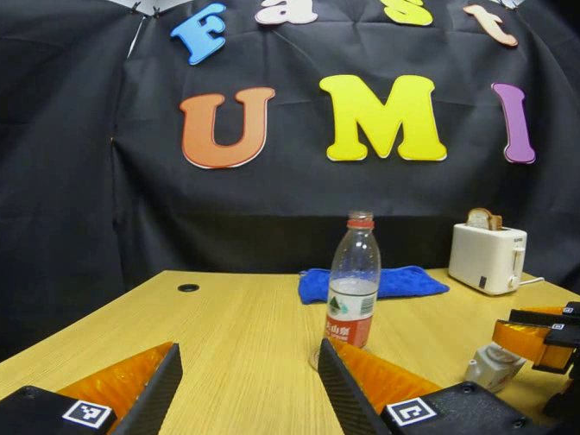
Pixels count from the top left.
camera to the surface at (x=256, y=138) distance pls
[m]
0.739 metres
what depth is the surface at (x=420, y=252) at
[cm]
71.6 centimetres
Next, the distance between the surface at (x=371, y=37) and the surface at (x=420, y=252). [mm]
779 millimetres
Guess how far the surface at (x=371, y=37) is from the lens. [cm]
69.4 centimetres
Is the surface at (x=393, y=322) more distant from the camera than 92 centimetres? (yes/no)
no
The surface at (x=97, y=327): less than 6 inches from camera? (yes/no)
no
